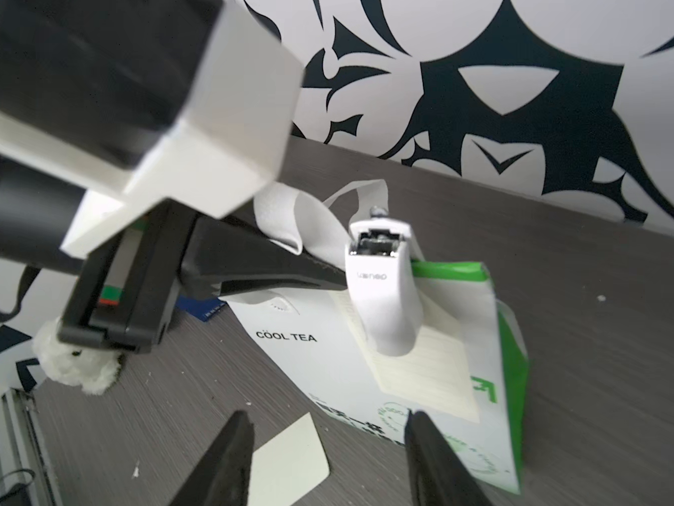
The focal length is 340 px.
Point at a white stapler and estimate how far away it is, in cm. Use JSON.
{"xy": [383, 306], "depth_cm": 12.3}
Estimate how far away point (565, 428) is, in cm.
32.6
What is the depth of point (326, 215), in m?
0.140
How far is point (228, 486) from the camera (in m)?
0.074
